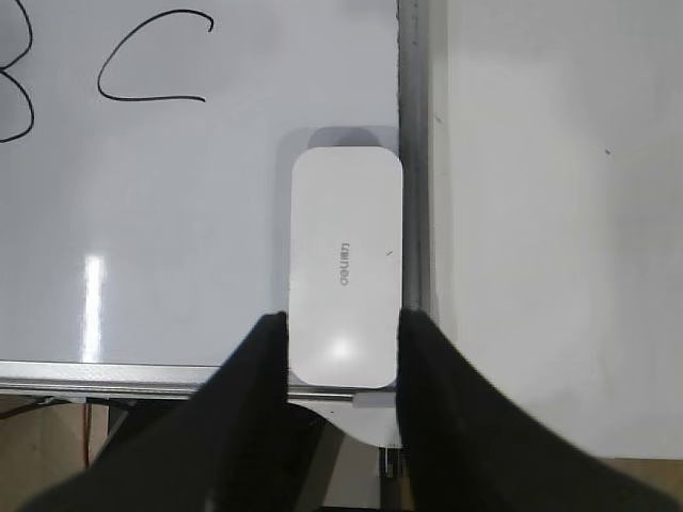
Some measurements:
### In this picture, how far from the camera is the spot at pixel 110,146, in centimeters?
Around 33.6 centimeters.

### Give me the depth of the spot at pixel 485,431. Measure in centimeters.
Around 7.3 centimeters.

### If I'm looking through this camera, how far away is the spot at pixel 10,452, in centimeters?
Around 118.0 centimeters.

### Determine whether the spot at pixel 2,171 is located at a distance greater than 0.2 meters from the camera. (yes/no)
Yes.

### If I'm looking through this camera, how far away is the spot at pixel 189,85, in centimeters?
Around 33.0 centimeters.

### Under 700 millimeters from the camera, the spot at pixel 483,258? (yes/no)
Yes.

